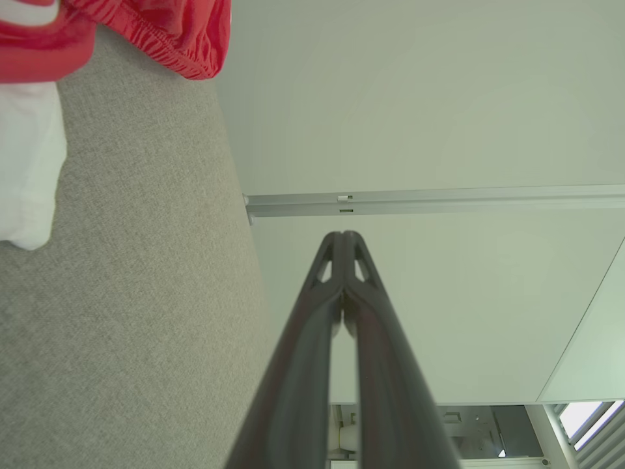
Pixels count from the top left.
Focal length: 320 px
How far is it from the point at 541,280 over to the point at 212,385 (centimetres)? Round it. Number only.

88

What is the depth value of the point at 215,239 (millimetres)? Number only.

310

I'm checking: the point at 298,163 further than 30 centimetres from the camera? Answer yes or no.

yes

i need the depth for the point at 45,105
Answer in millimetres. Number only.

129

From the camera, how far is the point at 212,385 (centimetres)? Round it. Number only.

29

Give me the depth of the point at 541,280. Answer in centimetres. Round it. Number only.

81

